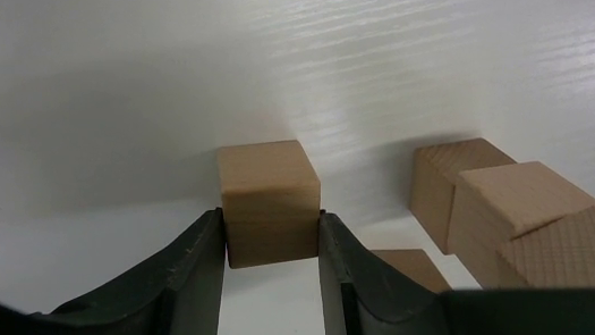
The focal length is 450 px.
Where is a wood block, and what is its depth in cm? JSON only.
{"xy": [507, 201], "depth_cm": 12.5}
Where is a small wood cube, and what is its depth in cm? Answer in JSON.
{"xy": [414, 264], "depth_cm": 18.4}
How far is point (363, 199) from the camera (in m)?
0.175
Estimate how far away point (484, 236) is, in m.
0.130
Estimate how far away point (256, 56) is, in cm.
14.1
